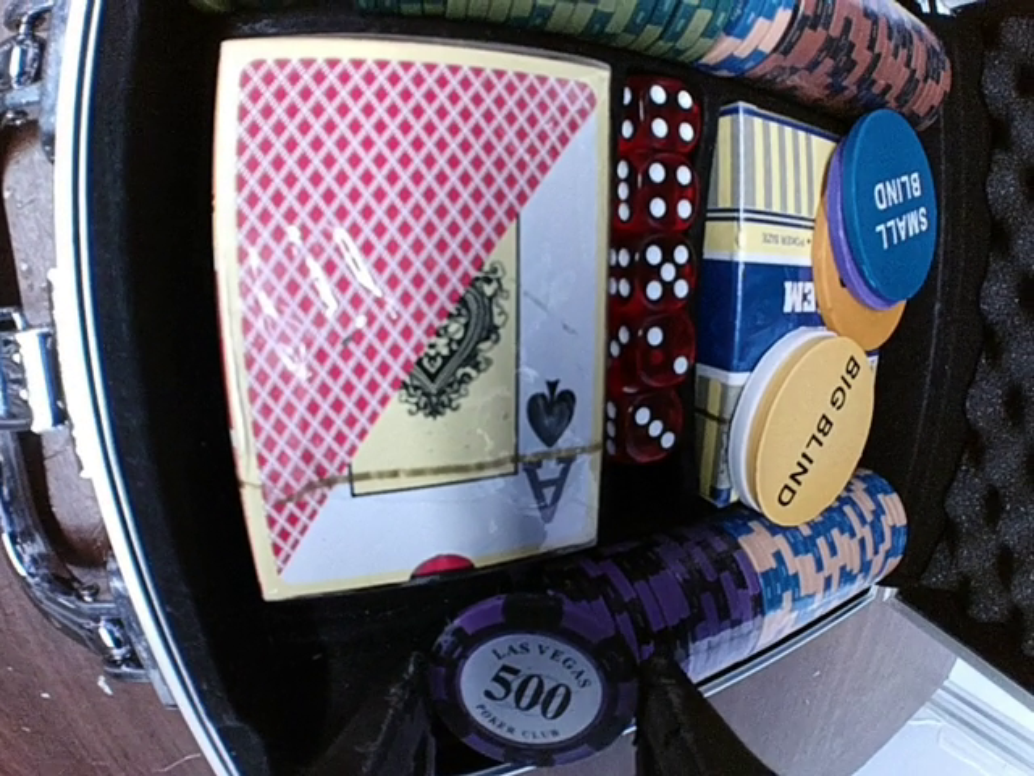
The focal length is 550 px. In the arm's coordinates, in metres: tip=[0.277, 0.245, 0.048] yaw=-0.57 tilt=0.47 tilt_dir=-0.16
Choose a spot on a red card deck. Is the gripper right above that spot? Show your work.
Red card deck: at (412, 309)
Spot straight below the gripper: (533, 678)
Error right in the picture ≈ -0.014 m
Error up in the picture ≈ 0.067 m
Picture right, in the arm's axes = (cos(yaw), sin(yaw)) = (cos(-0.57), sin(-0.57)) = (0.842, -0.540)
Picture up, in the arm's axes = (-sin(yaw), cos(yaw)) = (0.540, 0.842)
Move = error right * picture right + error up * picture up = -0.014 * (0.842, -0.540) + 0.067 * (0.540, 0.842) = (0.024, 0.064) m
Target = tip + move = (0.277, 0.245) + (0.024, 0.064) = (0.301, 0.309) m
Distance to move = sqrt(0.024^2 + 0.064^2) = 0.068 m
Lined up (within 0.02 m)? 0.068 >= 0.02, so no
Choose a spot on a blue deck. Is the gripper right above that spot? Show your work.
Blue deck: at (768, 275)
Spot straight below the gripper: (533, 678)
Error right in the picture ≈ 0.061 m
Error up in the picture ≈ 0.071 m
Picture right, in the arm's axes = (cos(yaw), sin(yaw)) = (cos(-0.57), sin(-0.57)) = (0.842, -0.540)
Picture up, in the arm's axes = (-sin(yaw), cos(yaw)) = (0.540, 0.842)
Move = error right * picture right + error up * picture up = 0.061 * (0.842, -0.540) + 0.071 * (0.540, 0.842) = (0.090, 0.027) m
Target = tip + move = (0.277, 0.245) + (0.090, 0.027) = (0.367, 0.272) m
Distance to move = sqrt(0.090^2 + 0.027^2) = 0.094 m
Lined up (within 0.02 m)? 0.094 >= 0.02, so no
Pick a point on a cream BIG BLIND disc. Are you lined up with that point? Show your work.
Cream BIG BLIND disc: at (803, 427)
Spot straight below the gripper: (533, 678)
Error right in the picture ≈ 0.068 m
Error up in the picture ≈ 0.038 m
Picture right, in the arm's axes = (cos(yaw), sin(yaw)) = (cos(-0.57), sin(-0.57)) = (0.842, -0.540)
Picture up, in the arm's axes = (-sin(yaw), cos(yaw)) = (0.540, 0.842)
Move = error right * picture right + error up * picture up = 0.068 * (0.842, -0.540) + 0.038 * (0.540, 0.842) = (0.078, -0.005) m
Target = tip + move = (0.277, 0.245) + (0.078, -0.005) = (0.355, 0.240) m
Distance to move = sqrt(0.078^2 + (-0.005)^2) = 0.078 m
Lined up (within 0.02 m)? 0.078 >= 0.02, so no
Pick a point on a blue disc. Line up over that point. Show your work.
Blue disc: at (887, 201)
Spot straight below the gripper: (533, 678)
Error right in the picture ≈ 0.094 m
Error up in the picture ≈ 0.091 m
Picture right, in the arm's axes = (cos(yaw), sin(yaw)) = (cos(-0.57), sin(-0.57)) = (0.842, -0.540)
Picture up, in the arm's axes = (-sin(yaw), cos(yaw)) = (0.540, 0.842)
Move = error right * picture right + error up * picture up = 0.094 * (0.842, -0.540) + 0.091 * (0.540, 0.842) = (0.128, 0.026) m
Target = tip + move = (0.277, 0.245) + (0.128, 0.026) = (0.405, 0.271) m
Distance to move = sqrt(0.128^2 + 0.026^2) = 0.131 m
Lined up already (within 0.02 m)? 0.131 >= 0.02, so no
